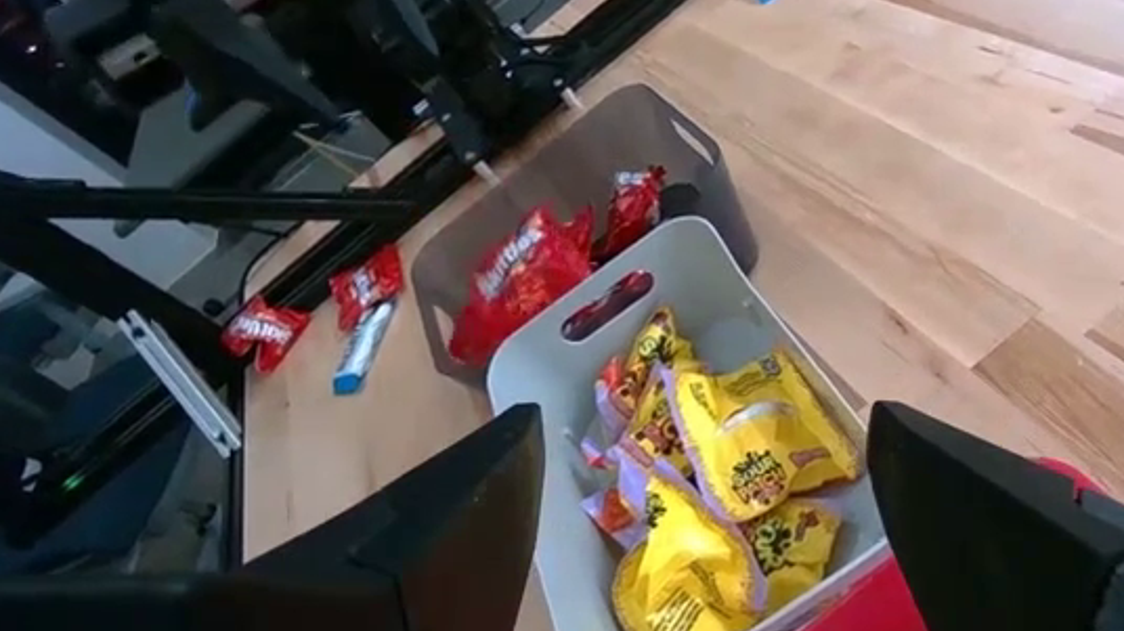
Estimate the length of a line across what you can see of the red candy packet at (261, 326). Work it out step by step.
True span ≈ 5.7 cm
Edges: (240, 311), (289, 347)
Apparent span = √((289 - 240)² + (347 - 311)²) = 61 px
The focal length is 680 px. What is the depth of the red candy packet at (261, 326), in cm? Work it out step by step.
Distance from the camera = focal length · true span / apparent span = 680 · 5.7 / 61 = 63.5 cm
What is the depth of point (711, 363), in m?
0.38
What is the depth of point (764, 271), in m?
0.41
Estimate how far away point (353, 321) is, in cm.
59.6
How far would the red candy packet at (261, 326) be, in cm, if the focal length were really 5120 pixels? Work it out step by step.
Distance from the camera = focal length · true span / apparent span = 5120 · 5.7 / 61 = 478.4 cm
